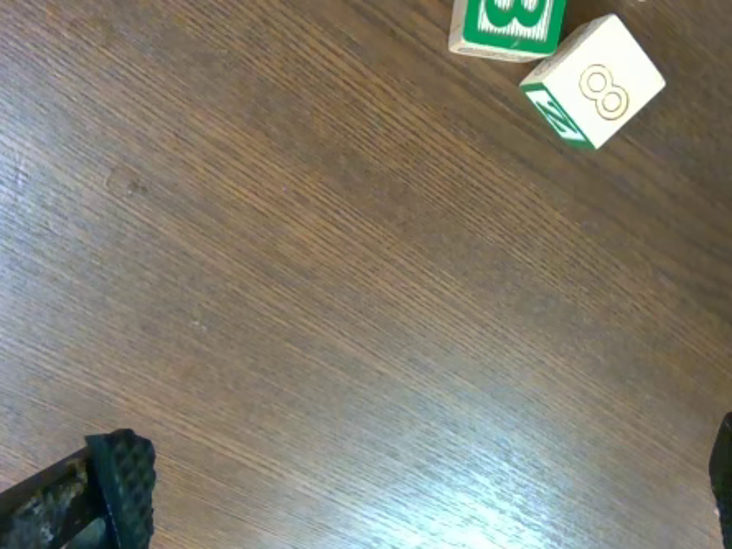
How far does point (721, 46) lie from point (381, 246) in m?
0.149

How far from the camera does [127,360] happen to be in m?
0.227

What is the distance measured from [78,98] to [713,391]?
28.6 cm

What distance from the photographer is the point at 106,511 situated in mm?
84

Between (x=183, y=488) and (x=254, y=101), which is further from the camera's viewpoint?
(x=183, y=488)

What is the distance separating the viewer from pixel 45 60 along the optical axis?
0.635 ft

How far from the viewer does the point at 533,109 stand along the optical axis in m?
0.195

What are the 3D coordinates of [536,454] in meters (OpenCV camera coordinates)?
(0.078, 0.082, 0.240)

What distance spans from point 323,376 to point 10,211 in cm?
13.3

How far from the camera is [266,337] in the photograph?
0.224m

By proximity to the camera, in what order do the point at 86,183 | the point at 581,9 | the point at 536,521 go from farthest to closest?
the point at 536,521 > the point at 86,183 > the point at 581,9

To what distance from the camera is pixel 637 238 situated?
209 millimetres

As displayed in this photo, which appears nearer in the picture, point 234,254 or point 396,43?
point 396,43

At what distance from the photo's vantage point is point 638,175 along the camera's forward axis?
202 millimetres

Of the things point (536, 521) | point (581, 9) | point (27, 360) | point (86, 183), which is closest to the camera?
point (581, 9)

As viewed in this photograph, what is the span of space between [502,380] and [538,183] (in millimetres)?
85

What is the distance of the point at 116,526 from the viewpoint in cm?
8.7

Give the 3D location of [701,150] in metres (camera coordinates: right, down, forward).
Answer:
(0.132, -0.049, 0.198)

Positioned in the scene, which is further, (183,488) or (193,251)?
(183,488)

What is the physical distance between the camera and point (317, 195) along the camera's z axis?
20.6 centimetres

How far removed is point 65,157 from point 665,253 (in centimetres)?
23.5

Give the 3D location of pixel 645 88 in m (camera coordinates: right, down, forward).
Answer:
(0.090, -0.060, 0.163)

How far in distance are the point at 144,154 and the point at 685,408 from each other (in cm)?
25.1
